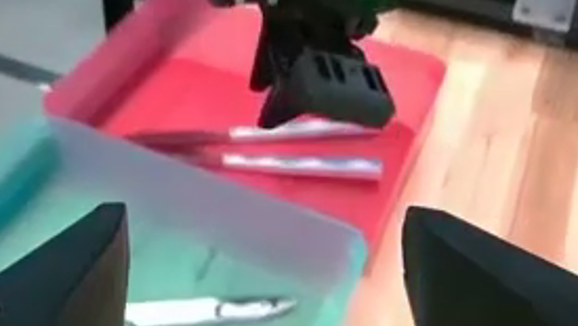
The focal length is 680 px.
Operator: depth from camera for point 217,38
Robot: Roughly 595 mm from the viewpoint.
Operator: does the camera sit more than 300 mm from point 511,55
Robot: yes
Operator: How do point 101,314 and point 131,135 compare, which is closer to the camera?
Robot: Point 101,314 sits closer.
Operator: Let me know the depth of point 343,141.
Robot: 542 mm.
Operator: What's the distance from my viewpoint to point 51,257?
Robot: Looks like 82 mm.
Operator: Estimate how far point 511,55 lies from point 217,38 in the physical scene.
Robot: About 265 mm apart.
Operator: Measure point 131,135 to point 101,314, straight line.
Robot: The distance is about 459 mm.
